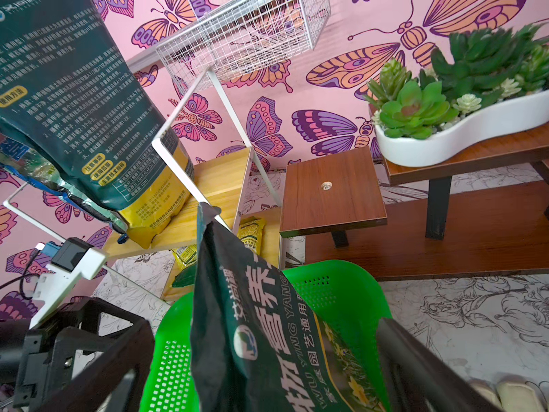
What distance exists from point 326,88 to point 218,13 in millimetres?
272

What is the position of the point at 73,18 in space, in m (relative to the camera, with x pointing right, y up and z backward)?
(-0.256, 0.222, -0.280)

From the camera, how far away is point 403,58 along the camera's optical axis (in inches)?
18.16

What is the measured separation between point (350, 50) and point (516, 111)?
13.86 inches

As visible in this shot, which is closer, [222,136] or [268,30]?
[268,30]

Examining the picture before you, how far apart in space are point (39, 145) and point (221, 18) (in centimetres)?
40.2

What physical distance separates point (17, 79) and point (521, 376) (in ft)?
2.137

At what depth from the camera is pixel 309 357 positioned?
19.5 centimetres

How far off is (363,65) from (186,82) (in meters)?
0.466

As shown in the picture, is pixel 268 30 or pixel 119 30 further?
pixel 119 30

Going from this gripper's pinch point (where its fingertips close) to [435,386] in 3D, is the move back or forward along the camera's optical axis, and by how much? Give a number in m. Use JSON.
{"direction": "back", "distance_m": 0.027}

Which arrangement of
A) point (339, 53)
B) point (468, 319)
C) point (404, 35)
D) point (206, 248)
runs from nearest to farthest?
point (206, 248) → point (468, 319) → point (404, 35) → point (339, 53)

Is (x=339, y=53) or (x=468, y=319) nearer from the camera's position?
(x=468, y=319)

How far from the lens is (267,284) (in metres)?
0.210

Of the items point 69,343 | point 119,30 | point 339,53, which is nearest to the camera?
point 69,343

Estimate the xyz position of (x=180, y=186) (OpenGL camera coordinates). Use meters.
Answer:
(-0.162, 0.031, -0.389)

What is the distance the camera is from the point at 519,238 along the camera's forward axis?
37.1 cm

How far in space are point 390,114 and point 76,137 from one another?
34.8 cm

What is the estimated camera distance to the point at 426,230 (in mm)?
412

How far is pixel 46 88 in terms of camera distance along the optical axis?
0.812ft

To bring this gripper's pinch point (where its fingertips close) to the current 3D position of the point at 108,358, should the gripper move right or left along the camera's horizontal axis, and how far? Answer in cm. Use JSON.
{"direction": "left", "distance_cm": 4.9}

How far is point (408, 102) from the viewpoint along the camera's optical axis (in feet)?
0.699

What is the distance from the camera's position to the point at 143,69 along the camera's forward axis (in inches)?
25.76

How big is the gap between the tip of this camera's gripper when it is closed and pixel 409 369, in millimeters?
51

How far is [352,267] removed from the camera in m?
0.354

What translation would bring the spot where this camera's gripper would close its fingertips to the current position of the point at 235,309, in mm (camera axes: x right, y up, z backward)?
(-22, -12, -51)

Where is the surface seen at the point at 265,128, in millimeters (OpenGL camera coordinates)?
(-28, 211, -673)
